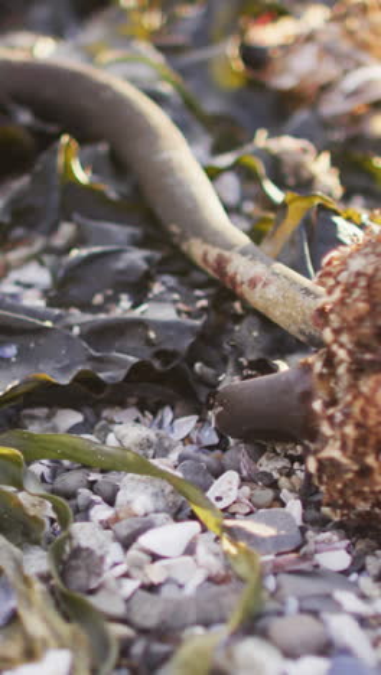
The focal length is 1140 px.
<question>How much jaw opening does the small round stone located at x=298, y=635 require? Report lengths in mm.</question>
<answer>17 millimeters</answer>
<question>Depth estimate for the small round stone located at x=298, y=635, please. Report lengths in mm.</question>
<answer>322 millimeters</answer>
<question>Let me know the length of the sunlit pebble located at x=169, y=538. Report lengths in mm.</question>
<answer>20 millimeters</answer>
